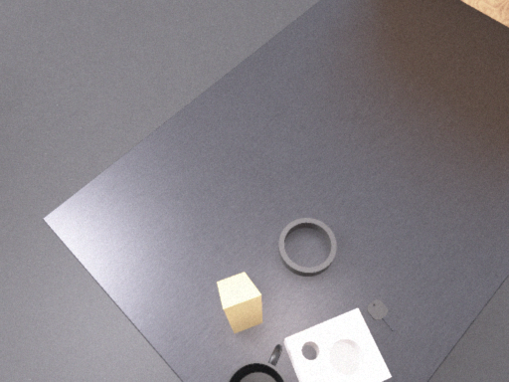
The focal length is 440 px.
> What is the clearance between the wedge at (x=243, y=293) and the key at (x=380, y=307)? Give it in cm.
16.3 centimetres
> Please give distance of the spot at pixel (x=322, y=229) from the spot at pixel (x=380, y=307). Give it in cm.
15.0 centimetres
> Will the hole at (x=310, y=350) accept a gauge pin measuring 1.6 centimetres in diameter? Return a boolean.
true
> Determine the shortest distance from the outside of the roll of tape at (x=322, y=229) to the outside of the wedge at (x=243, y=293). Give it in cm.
6.3 centimetres
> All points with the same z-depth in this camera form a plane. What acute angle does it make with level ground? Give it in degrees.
26 deg
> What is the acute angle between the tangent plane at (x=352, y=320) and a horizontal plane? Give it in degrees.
0 deg
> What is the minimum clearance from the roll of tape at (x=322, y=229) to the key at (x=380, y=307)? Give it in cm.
8.3 centimetres
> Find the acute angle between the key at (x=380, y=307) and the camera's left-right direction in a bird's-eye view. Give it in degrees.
55 deg
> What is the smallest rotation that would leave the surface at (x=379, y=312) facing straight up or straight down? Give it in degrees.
1 deg
